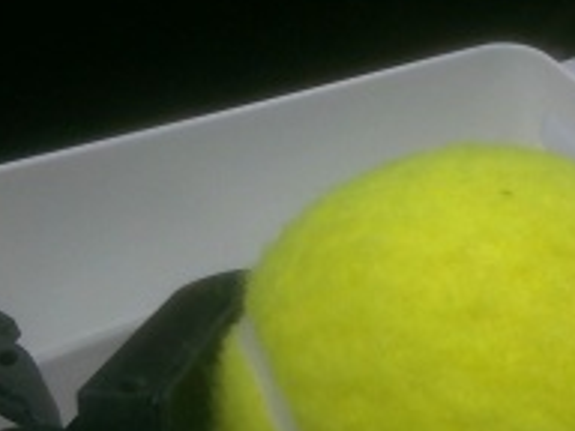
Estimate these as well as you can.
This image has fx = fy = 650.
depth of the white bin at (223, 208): 0.285 m
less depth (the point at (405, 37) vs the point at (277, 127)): the point at (277, 127)
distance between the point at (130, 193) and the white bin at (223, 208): 0.037 m
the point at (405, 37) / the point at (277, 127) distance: 1.136 m
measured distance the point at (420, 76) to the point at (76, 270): 0.163 m
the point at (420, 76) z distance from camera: 0.282 m
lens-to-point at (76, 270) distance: 0.279 m
